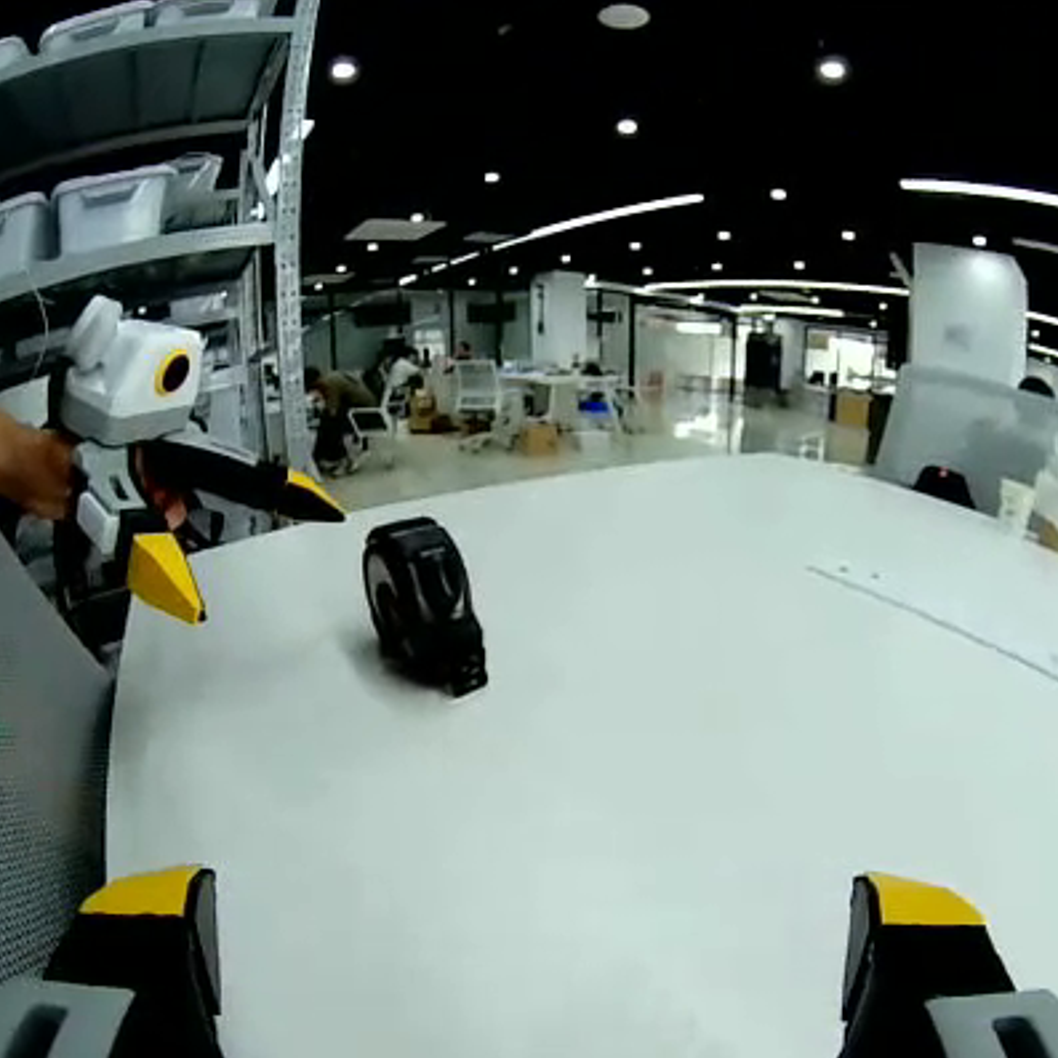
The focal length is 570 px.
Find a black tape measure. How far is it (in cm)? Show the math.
Location: (411, 563)
Edges: (400, 521), (442, 686)
Span in pixels = sqrt((442 - 400)**2 + (686 - 521)**2) = 170 px
Actual span ~ 10.0 cm
Depth = focal length * actual span / span in pixels = 570 * 10.0 / 170 = 33.5 cm
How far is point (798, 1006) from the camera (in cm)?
14.1
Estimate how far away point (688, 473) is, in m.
0.840
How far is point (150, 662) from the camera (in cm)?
34.9
